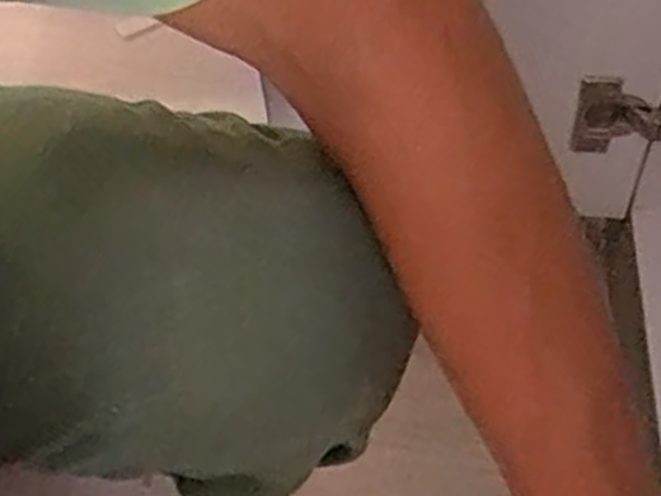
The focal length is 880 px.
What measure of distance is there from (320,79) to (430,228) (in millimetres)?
52

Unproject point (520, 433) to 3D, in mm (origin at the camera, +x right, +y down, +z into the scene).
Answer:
(58, 56, 273)

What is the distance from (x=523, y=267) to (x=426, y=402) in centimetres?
35.7

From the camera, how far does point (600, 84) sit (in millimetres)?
490

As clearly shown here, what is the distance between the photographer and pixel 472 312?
26.1 centimetres

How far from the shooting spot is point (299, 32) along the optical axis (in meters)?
0.234

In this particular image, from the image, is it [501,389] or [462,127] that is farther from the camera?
[501,389]

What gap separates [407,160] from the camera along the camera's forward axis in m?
0.242

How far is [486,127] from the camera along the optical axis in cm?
24.3

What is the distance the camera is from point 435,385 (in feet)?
1.964

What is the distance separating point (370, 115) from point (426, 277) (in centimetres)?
5.2

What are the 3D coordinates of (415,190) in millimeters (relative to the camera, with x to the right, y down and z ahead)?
(24, -16, 245)

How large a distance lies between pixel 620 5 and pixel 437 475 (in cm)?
32.7

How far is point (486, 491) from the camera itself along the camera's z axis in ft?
1.867

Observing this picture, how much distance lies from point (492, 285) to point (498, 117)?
0.049 metres

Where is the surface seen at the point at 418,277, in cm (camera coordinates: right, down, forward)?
(2.6, 0.9, 26.0)

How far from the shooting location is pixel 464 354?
268mm

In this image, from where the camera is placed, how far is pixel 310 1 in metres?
0.231
